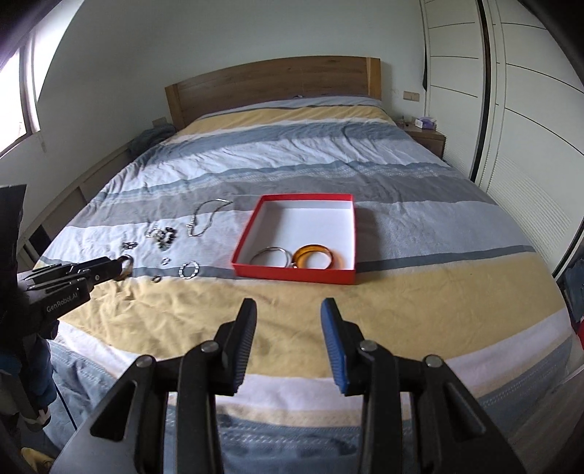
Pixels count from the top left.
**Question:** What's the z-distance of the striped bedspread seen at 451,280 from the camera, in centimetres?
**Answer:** 31.2 cm

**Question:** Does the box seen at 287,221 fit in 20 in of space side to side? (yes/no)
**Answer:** Yes

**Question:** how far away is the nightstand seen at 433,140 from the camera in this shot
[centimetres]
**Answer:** 138.4 cm

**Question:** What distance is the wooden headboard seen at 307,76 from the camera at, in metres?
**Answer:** 1.409 m

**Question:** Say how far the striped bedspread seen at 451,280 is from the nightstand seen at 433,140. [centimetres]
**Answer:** 165.5 cm

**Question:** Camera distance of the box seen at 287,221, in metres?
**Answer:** 0.482 m

